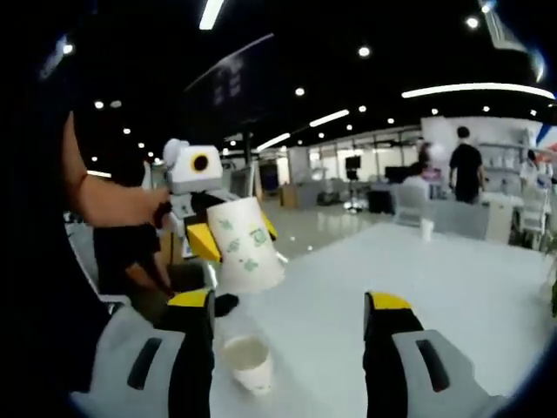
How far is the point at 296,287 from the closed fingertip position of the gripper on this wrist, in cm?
45.8

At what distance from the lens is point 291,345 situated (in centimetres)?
32.1

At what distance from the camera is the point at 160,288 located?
0.750m

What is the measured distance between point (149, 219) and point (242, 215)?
0.669 feet

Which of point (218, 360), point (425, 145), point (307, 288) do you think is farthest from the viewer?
point (425, 145)

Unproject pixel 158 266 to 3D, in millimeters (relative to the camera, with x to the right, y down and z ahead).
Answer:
(-722, 304, 824)

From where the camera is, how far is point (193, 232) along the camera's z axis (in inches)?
6.30

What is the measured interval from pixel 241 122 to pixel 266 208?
534.9cm

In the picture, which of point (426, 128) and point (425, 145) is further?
point (426, 128)

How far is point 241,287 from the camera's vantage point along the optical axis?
15.0 centimetres

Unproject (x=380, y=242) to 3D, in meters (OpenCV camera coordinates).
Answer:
(0.446, 0.145, 0.793)

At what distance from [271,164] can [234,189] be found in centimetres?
540.4

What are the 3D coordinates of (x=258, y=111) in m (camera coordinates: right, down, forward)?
(-0.092, -0.316, 0.518)

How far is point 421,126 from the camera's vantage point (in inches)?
139.79

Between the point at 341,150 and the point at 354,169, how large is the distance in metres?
1.539

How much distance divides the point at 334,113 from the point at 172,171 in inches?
180.04

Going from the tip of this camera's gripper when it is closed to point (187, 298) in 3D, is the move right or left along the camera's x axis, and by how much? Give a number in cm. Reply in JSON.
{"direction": "left", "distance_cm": 7.0}

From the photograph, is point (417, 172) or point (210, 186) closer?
point (210, 186)

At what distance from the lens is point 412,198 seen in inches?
73.69

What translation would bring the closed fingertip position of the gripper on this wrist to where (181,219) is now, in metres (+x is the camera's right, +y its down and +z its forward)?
(-0.127, -0.048, 0.051)

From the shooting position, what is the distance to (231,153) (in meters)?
5.896

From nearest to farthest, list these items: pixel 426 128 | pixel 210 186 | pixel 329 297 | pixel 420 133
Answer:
pixel 210 186, pixel 329 297, pixel 426 128, pixel 420 133

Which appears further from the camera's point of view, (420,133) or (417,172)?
(420,133)

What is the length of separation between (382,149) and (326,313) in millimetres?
5691

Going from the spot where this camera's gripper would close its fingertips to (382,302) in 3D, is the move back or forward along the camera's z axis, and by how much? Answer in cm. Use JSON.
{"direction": "back", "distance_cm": 4.3}

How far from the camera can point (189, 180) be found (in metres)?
0.215

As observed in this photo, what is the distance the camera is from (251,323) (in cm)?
39.9
